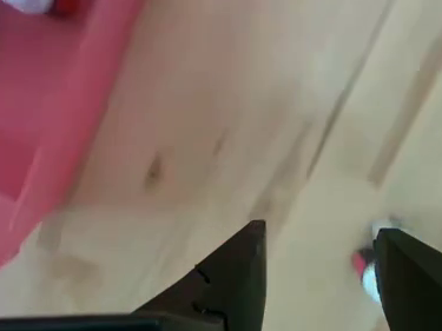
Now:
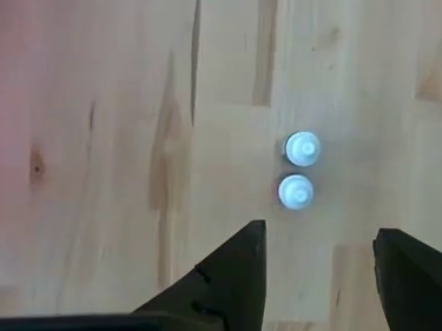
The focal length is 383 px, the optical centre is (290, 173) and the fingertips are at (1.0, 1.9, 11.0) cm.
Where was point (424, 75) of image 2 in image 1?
out of view
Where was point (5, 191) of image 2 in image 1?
[119, 184]
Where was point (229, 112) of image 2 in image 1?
[342, 179]
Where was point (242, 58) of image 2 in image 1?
[374, 136]
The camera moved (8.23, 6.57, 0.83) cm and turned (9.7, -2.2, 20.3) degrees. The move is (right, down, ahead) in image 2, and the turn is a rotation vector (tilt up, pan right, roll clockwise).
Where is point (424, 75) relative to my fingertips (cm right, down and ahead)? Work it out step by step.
In image 1: out of view, so can't triangulate
Depth by eye ≈ 23.3 cm
Right of the camera = (x - centre x) × depth / focal length = (424 - 290) × 23.3 / 383 = 8.2 cm
Down from the camera = (y - centre y) × depth / focal length = (75 - 173) × 23.3 / 383 = -6.0 cm
Offset = (right, down, depth) - fingertips = (8.2, -6.0, 23.3) - (1.0, 1.9, 11.0) = (7.2, -7.9, 12.3) cm
Between the fingers? no
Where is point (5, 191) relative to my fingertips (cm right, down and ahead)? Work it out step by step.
In image 1: (119, 184)
Lens distortion: small
Without the rotation = (119, 184) rotated by (-9.7, 2.2, -20.3) degrees = (157, 305)
Disparity in x = 157 - 5 = 152 px
Pixels from centre = 157 - 290 = -133 px
Depth = (focal length × move right - pixels from centre × move ahead) / disparity = (383 × 8.23 - (-133) × 0.83) / 152 = (3152.09 - (-110.39)) / 152 = 3262.48 / 152 = 21.5 cm
Right of the camera ≈ -16.3 cm
Down from the camera ≈ 1.0 cm
Offset = (right, down, depth) - fingertips = (-16.3, 1.0, 21.5) - (1.0, 1.9, 11.0) = (-17.3, -0.9, 10.5) cm
Between the fingers? no
